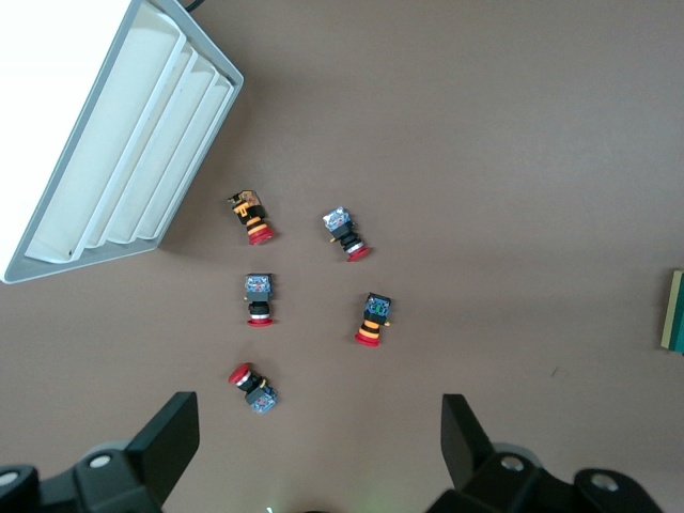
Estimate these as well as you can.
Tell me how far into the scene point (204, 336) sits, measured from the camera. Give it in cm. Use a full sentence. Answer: In camera coordinates, point (204, 336) has a depth of 65.3 centimetres.
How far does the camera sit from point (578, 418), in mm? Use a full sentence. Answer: Point (578, 418) sits 662 millimetres from the camera.
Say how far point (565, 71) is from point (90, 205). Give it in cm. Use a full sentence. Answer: Between point (565, 71) and point (90, 205), the distance is 63.3 centimetres.
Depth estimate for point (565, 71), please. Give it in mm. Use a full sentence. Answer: In this image, the depth of point (565, 71) is roughly 585 millimetres.
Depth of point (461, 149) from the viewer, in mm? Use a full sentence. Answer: From the lens, point (461, 149) is about 603 millimetres away.
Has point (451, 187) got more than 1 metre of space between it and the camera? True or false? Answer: false
